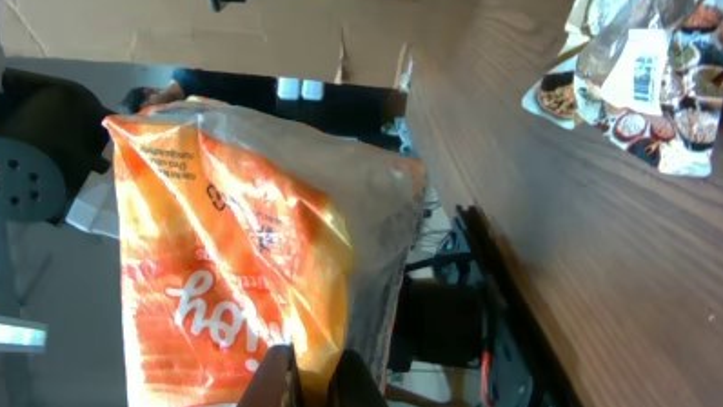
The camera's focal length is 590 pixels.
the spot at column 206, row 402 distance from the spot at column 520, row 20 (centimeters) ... 49.0
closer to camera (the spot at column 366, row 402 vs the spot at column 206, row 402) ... spot at column 366, row 402
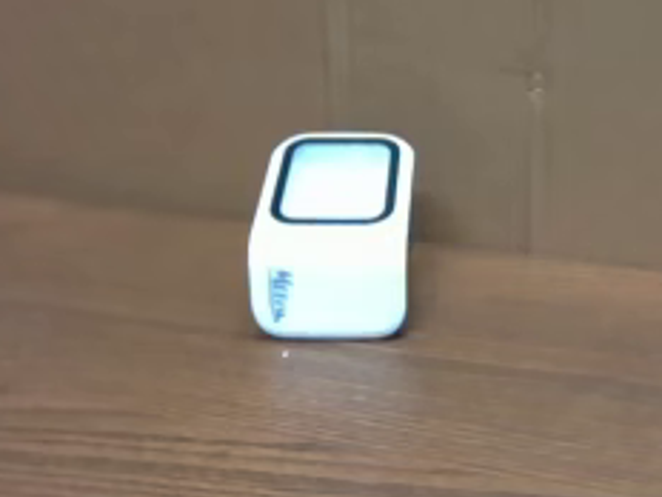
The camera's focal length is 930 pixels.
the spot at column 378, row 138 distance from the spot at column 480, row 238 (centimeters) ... 12.0
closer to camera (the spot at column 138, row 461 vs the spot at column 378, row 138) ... spot at column 138, row 461
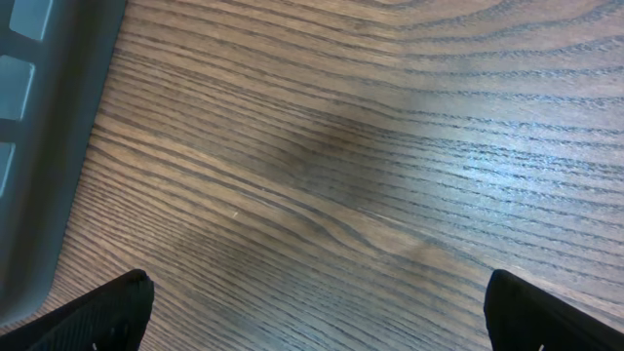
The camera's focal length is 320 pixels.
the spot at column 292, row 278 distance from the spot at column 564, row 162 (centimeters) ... 13.1
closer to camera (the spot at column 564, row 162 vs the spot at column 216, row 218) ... spot at column 564, row 162
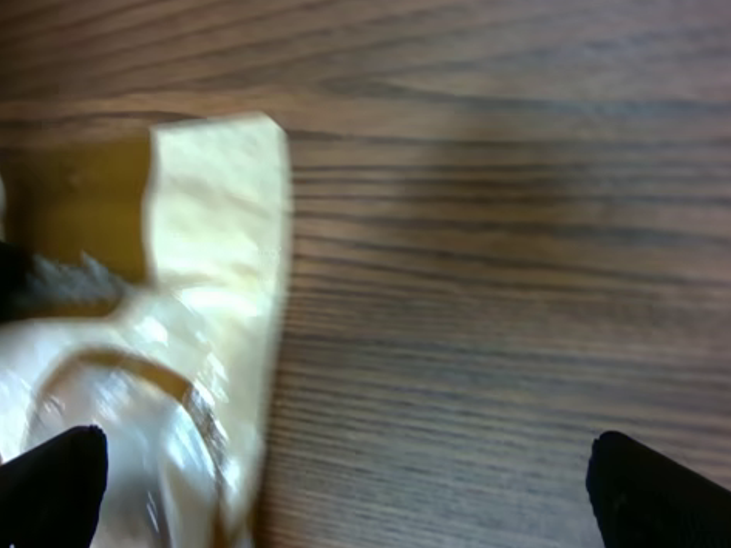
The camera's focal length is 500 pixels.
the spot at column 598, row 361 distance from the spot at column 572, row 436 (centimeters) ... 2.2
